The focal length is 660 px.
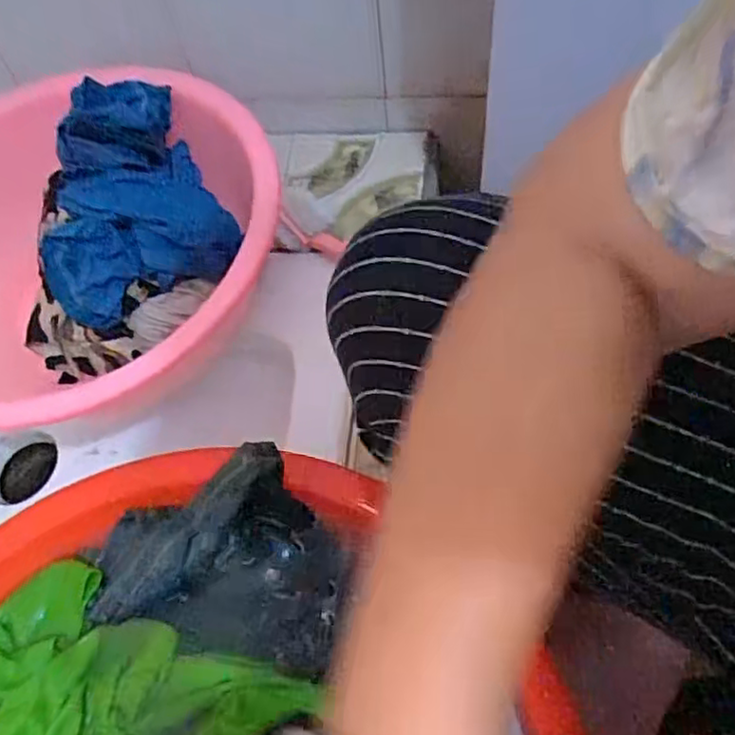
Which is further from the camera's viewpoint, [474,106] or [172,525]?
[474,106]

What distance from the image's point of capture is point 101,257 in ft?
1.803

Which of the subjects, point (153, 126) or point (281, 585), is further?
point (153, 126)

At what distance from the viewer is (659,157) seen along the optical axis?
18.2 centimetres

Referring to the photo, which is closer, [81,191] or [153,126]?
[81,191]

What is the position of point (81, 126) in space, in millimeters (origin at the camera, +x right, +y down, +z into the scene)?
(-245, -206, 561)

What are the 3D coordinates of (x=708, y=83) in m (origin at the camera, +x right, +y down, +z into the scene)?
(0.089, -0.075, 0.172)

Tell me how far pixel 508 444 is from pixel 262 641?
251 millimetres

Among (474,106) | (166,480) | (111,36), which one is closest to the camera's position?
(166,480)

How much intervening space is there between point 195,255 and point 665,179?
1.491ft

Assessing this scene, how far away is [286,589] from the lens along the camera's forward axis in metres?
0.401

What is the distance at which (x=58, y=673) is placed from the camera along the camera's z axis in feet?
1.257

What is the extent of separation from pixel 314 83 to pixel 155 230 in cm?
26.1

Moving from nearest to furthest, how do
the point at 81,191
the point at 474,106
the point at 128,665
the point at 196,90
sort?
1. the point at 128,665
2. the point at 81,191
3. the point at 196,90
4. the point at 474,106

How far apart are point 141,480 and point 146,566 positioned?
0.058 m

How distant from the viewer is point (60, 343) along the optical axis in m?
0.580

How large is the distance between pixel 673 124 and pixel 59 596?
41.6cm

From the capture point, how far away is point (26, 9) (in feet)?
2.134

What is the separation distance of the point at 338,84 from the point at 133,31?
0.209 m

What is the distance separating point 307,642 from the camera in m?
0.393

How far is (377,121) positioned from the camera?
751 millimetres

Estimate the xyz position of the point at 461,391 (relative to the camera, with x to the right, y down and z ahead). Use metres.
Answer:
(0.033, 0.008, 0.229)

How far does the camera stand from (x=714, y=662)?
32.0 cm
